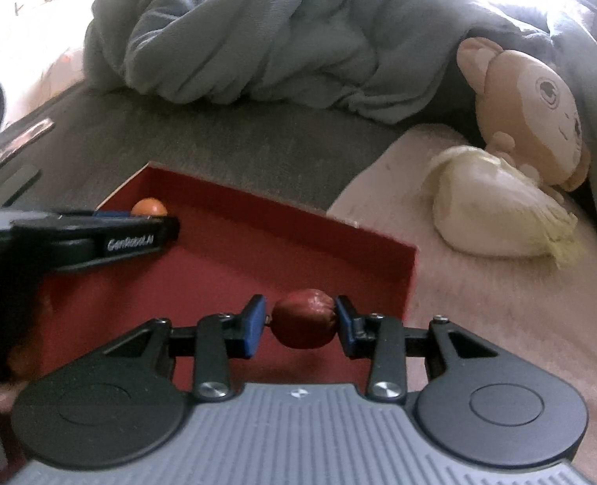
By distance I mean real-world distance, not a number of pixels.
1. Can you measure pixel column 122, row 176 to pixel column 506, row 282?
15.3 in.
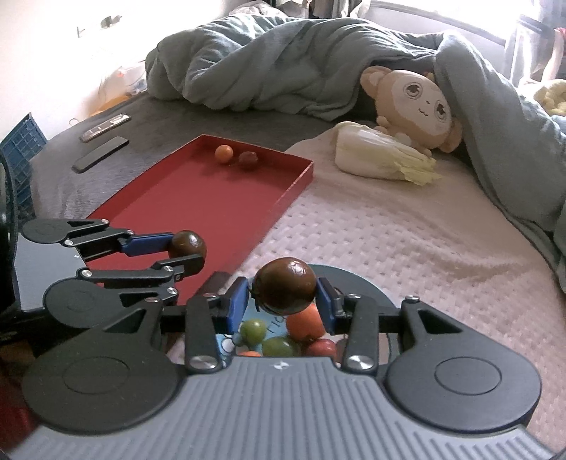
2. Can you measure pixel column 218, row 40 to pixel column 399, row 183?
20.7 in.
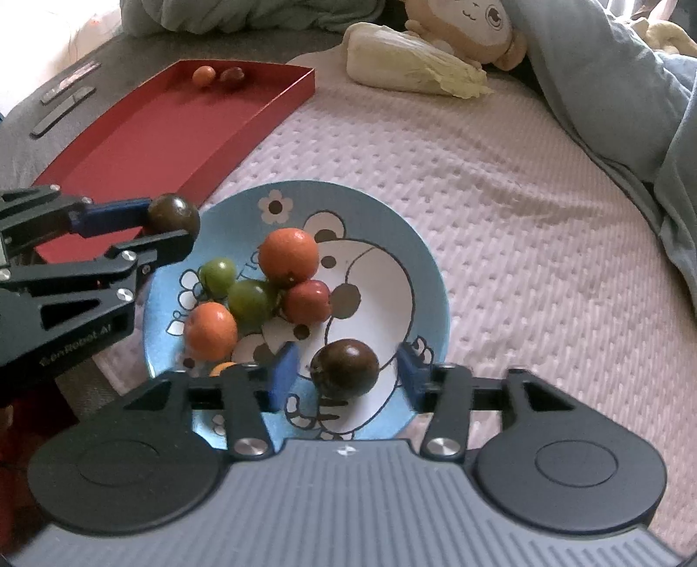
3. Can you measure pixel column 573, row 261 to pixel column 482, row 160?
5.5 in.
